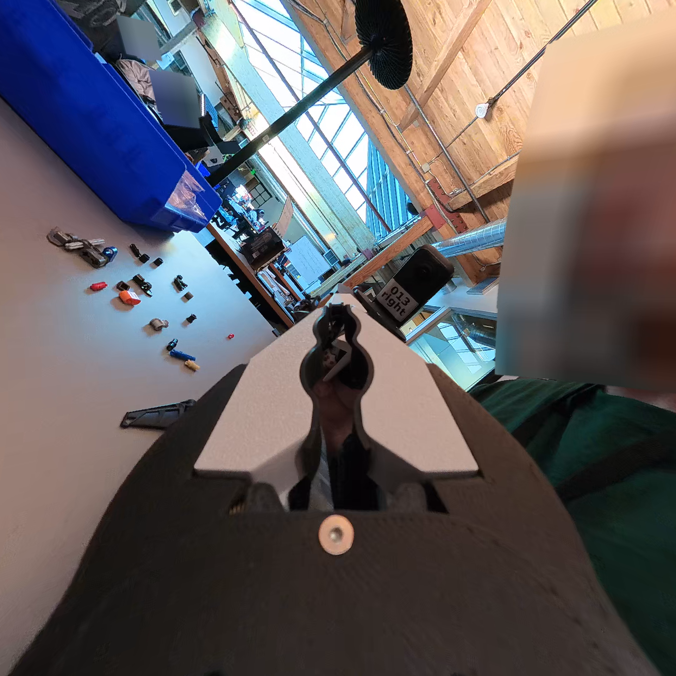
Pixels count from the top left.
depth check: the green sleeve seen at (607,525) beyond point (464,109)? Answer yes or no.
No.
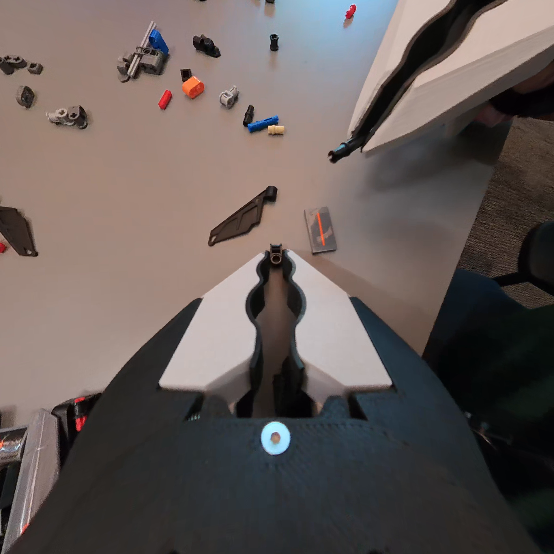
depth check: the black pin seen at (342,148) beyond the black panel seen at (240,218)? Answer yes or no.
No.
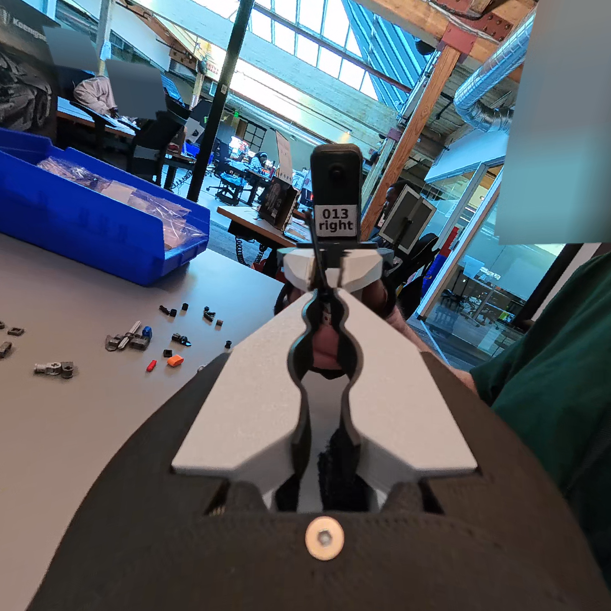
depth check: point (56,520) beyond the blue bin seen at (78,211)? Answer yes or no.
No.
